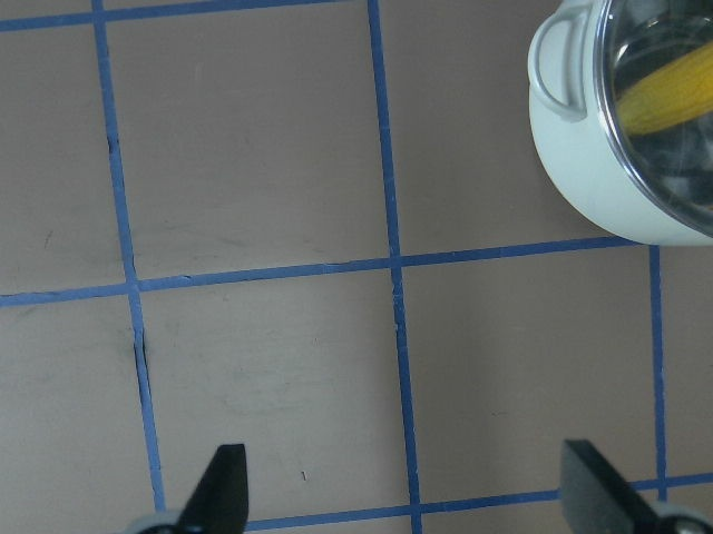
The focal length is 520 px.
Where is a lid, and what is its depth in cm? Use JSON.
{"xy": [654, 43], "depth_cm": 41.6}
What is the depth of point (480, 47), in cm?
45.4
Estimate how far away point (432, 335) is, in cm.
47.4
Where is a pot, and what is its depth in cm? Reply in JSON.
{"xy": [640, 186], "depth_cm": 33.6}
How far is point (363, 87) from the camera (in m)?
0.454
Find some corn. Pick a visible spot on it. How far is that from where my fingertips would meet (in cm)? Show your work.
Where the fingertips would meet: at (399, 453), depth ≈ 16.0 cm
Corn: at (674, 95), depth ≈ 37.5 cm
Forward = object depth − fingertip depth = 37.5 − 16.0 = 21.5 cm
Right of the fingertips ≈ 21.7 cm
Down from the fingertips ≈ -18.4 cm
Total distance = √(forward² + right² + down²) = √(21.5² + 21.7² + (-18.4)²) = 35.7 cm
